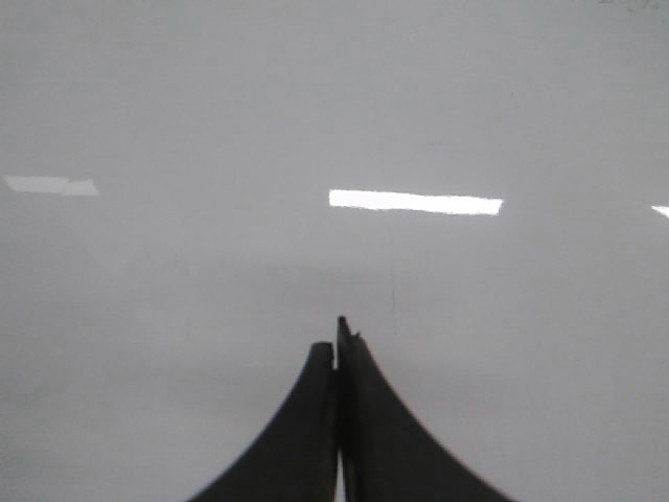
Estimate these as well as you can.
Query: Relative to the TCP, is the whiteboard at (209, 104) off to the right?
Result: Nope
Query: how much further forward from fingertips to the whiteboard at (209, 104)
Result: 229 mm or so.
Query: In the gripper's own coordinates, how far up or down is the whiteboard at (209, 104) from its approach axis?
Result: It's 37 mm up.
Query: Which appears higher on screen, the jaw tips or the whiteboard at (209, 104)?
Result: The whiteboard at (209, 104) is higher in the frame.
